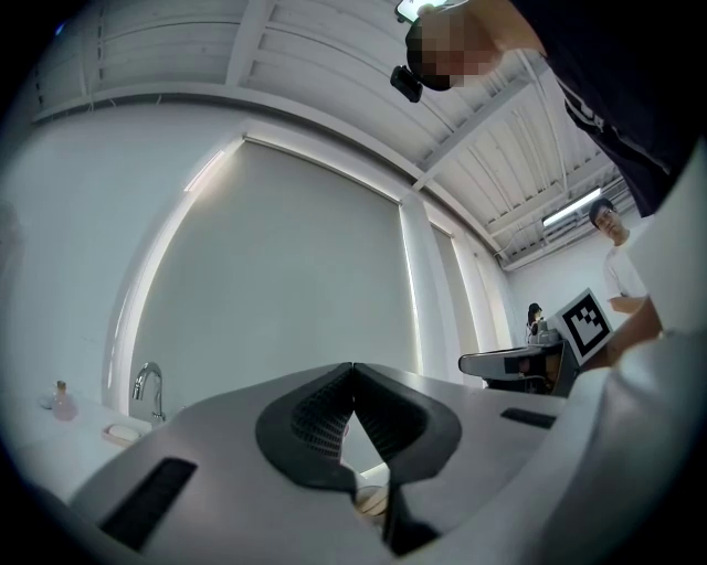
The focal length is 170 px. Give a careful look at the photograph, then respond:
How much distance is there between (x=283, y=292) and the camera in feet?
2.538

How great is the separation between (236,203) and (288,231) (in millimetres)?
351

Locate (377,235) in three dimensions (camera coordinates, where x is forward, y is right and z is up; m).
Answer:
(1.297, 0.197, 0.383)

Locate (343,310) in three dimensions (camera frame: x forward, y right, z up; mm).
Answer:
(909, -53, -151)

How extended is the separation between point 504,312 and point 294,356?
2.802 meters

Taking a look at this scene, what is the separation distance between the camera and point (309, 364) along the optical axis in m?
0.714

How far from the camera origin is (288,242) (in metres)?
0.883

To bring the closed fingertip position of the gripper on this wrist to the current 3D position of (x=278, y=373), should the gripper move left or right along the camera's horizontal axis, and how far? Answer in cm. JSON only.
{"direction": "left", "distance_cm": 32.5}

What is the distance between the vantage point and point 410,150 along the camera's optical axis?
1.436 meters

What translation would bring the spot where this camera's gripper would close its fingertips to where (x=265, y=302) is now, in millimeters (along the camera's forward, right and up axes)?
(605, -408, -37)

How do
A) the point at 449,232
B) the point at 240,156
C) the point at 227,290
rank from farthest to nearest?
the point at 449,232 → the point at 240,156 → the point at 227,290

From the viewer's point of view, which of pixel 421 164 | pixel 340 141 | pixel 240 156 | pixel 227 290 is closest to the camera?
pixel 227 290

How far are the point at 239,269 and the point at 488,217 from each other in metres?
3.276

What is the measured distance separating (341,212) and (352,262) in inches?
16.50

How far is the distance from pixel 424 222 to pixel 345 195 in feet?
2.629

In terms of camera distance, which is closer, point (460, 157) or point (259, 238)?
point (259, 238)

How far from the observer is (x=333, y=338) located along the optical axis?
82.3 cm

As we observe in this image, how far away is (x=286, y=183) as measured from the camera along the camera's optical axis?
1015 mm

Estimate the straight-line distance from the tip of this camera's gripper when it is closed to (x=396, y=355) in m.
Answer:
1.000

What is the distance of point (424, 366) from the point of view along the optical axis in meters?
1.061

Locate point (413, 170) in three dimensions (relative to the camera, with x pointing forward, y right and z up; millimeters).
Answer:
(1456, 622, 1155)

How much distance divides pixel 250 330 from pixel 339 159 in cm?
146.6

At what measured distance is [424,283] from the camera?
1.258m

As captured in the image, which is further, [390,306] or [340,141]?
[340,141]

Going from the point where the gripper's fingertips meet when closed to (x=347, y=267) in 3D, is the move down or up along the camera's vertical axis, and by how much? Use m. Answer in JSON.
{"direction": "up", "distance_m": 0.151}

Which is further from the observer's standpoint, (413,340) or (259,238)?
(413,340)

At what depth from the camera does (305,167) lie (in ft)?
3.843
